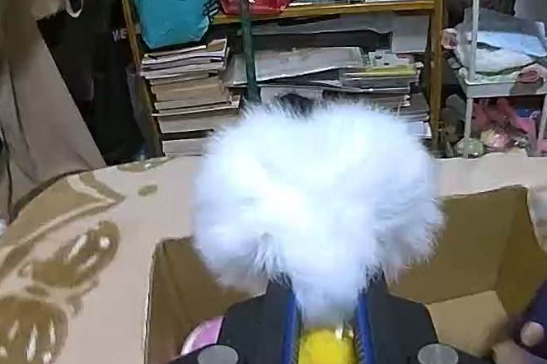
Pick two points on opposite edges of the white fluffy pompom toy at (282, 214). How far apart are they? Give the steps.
True size ≈ 5.9 cm
Endpoints: (191, 217), (441, 211)
Apparent size = √((441 - 191)² + (217 - 211)²) = 250 px
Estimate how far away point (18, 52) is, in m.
0.93
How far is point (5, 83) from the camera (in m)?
0.93
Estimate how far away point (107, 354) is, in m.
0.34
